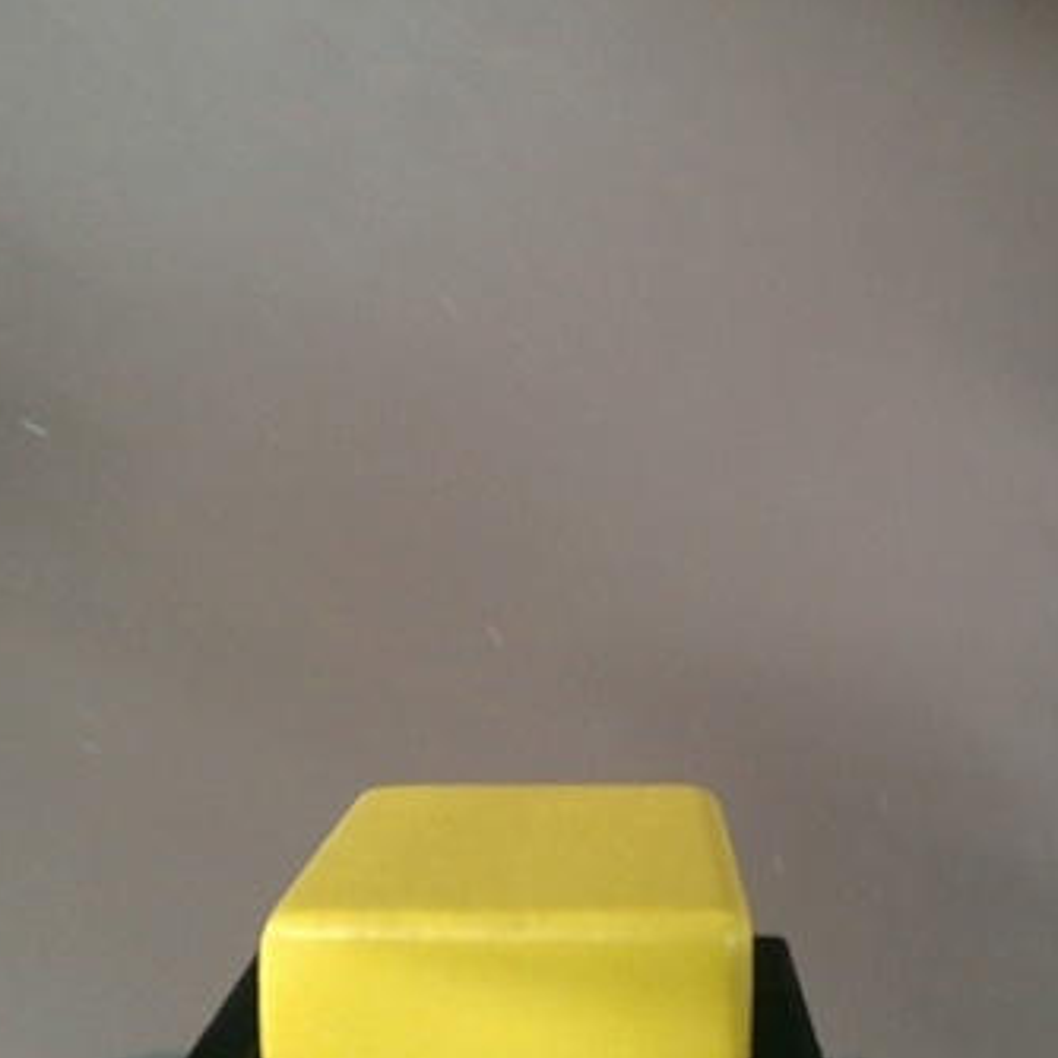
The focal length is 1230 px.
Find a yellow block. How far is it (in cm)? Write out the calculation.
Pixel: (505, 970)
Edges: (264, 1048), (745, 1048)
Span in pixels = 745 - 264 = 481 px
Real span ≈ 5.1 cm
Distance from the camera = focal length × real span / span in pixels = 1230 × 5.1 / 481 = 13.0 cm
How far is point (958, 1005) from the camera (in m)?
0.572
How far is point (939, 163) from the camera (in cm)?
50.2
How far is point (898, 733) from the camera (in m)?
0.548
